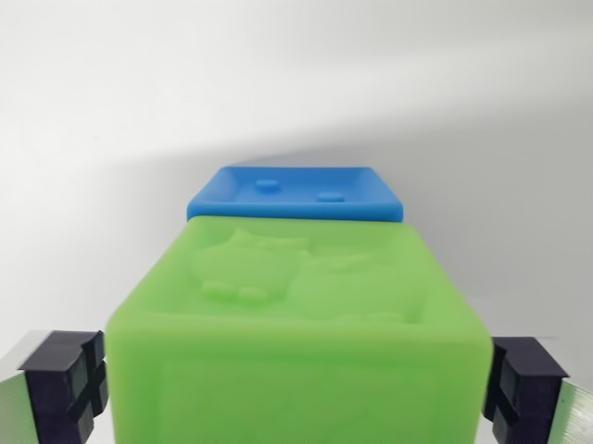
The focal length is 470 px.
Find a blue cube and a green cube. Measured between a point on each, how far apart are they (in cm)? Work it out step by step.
Blue cube: pixel (244, 191), depth ≈ 13.0 cm
Green cube: pixel (271, 330), depth ≈ 7.0 cm
Difference across the image ≈ 2.7 cm
Depth difference = 13.0 - 7.0 = 6.0 cm
Total distance = √(difference across the image² + depth difference²) = √(2.7² + 6.0²) = 6.6 cm
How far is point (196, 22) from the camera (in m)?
0.145
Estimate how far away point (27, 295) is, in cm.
17.2
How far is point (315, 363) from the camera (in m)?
0.070
